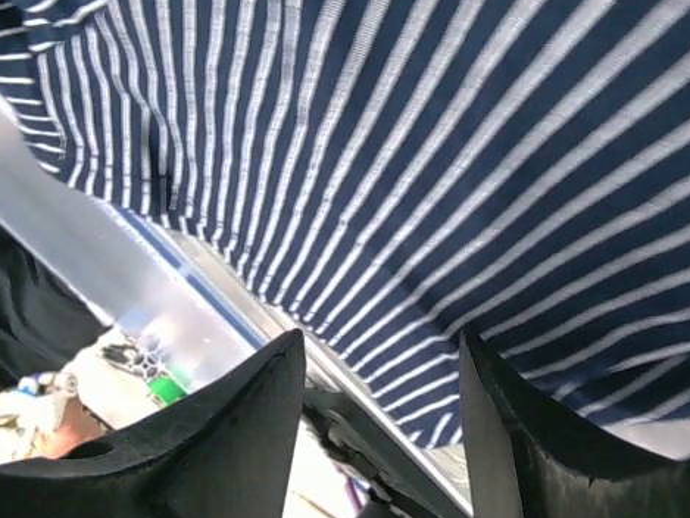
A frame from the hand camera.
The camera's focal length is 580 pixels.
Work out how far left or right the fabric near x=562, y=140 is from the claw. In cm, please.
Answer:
3 cm right
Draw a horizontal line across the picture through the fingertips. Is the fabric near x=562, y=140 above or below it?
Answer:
above
